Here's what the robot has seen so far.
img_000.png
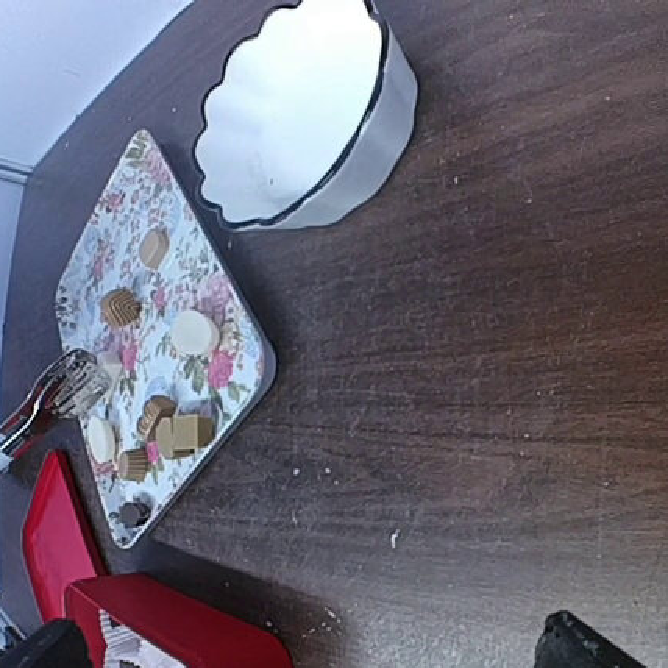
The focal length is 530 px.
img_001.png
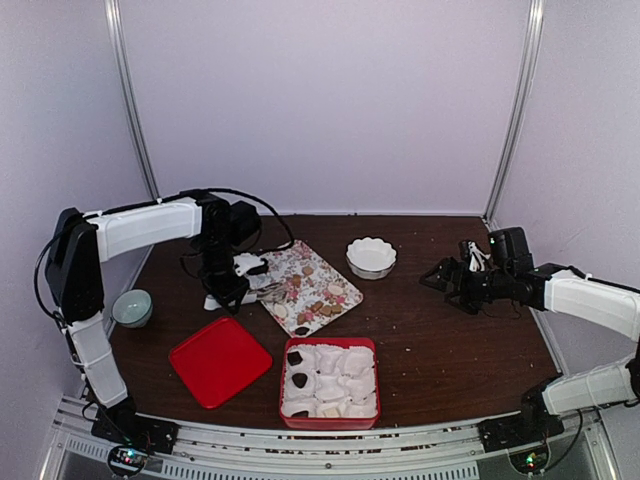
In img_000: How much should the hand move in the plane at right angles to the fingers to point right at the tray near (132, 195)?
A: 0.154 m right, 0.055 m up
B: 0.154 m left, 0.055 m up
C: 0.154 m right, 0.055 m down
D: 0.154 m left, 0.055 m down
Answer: B: 0.154 m left, 0.055 m up
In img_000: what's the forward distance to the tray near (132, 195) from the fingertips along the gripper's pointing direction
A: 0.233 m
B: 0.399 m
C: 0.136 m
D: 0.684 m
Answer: B: 0.399 m
